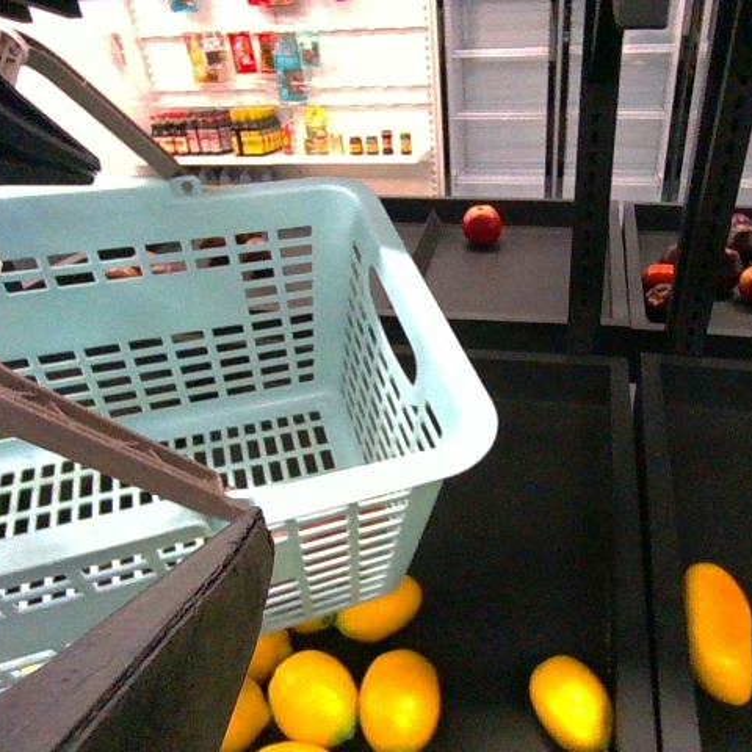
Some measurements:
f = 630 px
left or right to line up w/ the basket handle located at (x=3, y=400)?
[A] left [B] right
A

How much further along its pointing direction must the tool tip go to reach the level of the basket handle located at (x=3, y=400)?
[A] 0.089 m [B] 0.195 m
A

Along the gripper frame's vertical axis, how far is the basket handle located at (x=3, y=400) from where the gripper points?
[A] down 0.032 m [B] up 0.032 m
A

